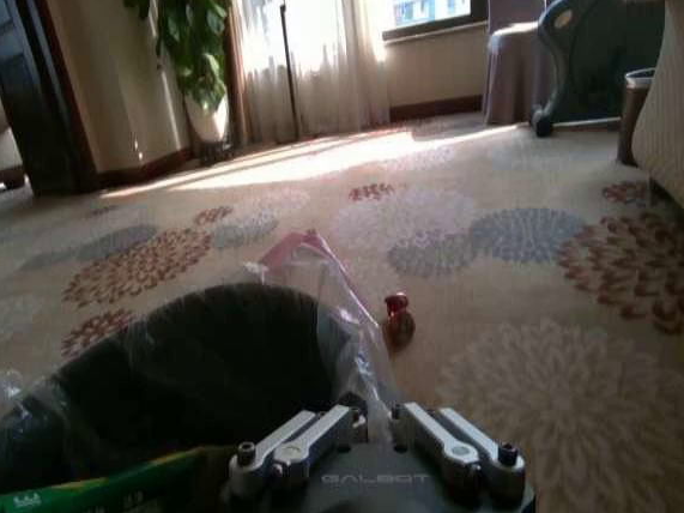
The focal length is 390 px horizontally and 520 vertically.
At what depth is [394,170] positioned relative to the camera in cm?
202.7

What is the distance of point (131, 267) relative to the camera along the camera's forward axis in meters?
1.544

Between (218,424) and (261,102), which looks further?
(261,102)

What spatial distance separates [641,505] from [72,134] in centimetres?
355.7

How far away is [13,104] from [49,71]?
0.519m

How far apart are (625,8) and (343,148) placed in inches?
63.86

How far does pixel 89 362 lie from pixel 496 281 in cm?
96.6

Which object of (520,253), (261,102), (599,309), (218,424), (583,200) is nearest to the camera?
(218,424)

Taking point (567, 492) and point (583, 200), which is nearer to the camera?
point (567, 492)

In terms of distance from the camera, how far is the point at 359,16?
3.041 m

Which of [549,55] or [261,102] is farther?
[261,102]

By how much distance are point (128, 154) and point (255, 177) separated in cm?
123.2

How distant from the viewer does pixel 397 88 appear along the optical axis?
3163 mm

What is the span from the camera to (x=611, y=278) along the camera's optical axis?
3.081ft

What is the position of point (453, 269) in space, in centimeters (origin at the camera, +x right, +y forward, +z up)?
(31.7, 110.8, -2.7)

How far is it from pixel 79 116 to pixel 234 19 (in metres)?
1.316

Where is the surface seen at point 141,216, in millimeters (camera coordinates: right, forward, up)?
(-1105, 2152, 165)

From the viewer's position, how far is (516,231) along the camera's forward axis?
1225 mm

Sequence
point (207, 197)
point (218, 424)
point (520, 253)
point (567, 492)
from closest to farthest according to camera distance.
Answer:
1. point (218, 424)
2. point (567, 492)
3. point (520, 253)
4. point (207, 197)

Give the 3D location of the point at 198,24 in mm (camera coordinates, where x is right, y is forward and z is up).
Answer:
(-1012, 2772, 1221)

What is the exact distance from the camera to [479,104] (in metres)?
2.999

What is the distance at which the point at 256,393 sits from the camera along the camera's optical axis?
0.233 metres

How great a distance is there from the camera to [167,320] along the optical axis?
0.779 ft
